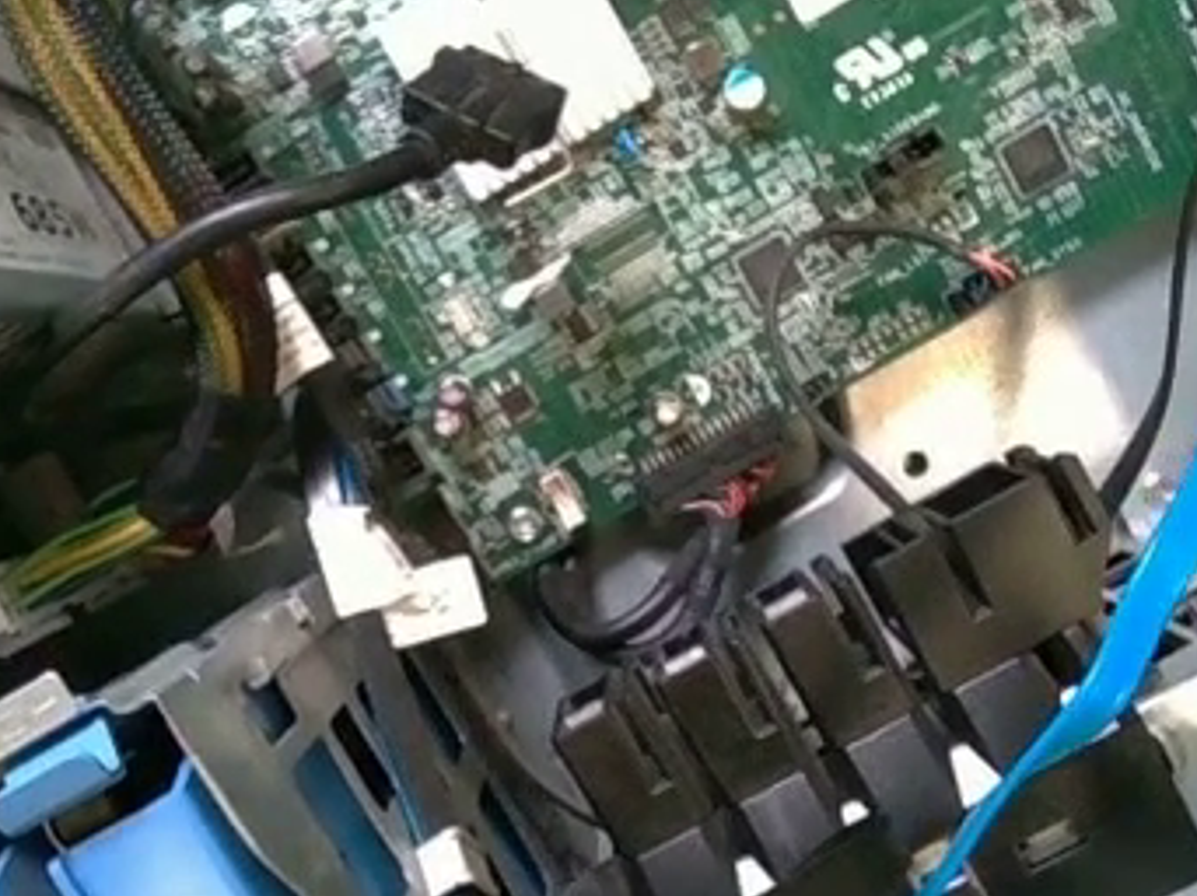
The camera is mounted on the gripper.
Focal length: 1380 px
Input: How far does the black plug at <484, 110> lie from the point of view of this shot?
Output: 235 millimeters
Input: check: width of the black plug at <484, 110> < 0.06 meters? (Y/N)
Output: Y
